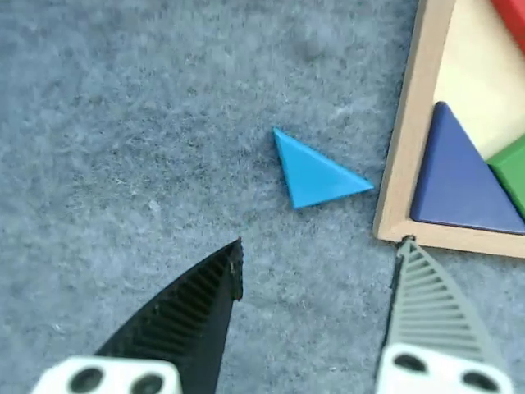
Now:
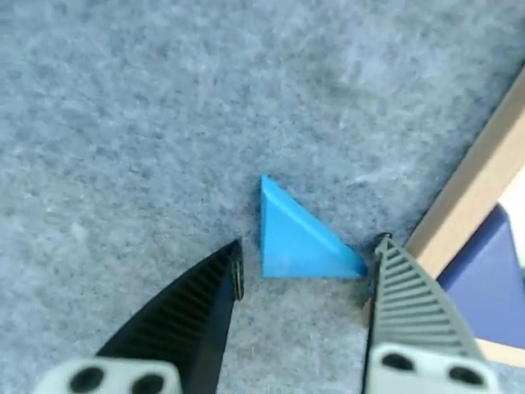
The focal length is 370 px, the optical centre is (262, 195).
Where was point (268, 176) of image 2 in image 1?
[281, 129]
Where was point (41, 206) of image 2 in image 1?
[128, 191]
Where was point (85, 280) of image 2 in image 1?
[160, 255]
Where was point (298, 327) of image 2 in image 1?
[335, 269]
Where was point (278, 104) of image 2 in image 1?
[276, 74]
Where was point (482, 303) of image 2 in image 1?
[470, 195]
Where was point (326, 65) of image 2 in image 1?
[300, 44]
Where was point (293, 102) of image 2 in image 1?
[285, 71]
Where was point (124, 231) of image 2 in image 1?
[186, 202]
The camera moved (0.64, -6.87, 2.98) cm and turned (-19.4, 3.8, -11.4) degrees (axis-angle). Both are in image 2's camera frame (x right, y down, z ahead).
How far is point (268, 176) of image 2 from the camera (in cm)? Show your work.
Same point in image 1: (281, 129)
Lens distortion: small
Corrected for the turn = (281, 129) rotated by (19.4, -3.8, 11.4) degrees = (285, -10)
Shift in y = -10 - 176 = -186 px
Pixels from centre = -10 - 195 = -205 px
Depth = (focal length * move down - pixels from centre * move ahead) / shift = (370 * (-6.87) - (-205) * 2.98) / (-186) = (-2541.9 - (-610.9)) / (-186) = -1931 / (-186) = 10.4 cm
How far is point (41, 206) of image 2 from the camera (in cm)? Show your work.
Same point in image 1: (128, 191)
Lens distortion: small
Corrected for the turn = (128, 191) rotated by (19.4, -3.8, 11.4) degrees = (105, 26)
Shift in y = 26 - 206 = -180 px
Pixels from centre = 26 - 195 = -169 px
Depth = (focal length * move down - pixels from centre * move ahead) / shift = (370 * (-6.87) - (-169) * 2.98) / (-180) = (-2541.9 - (-503.62)) / (-180) = -2038.28 / (-180) = 11.3 cm
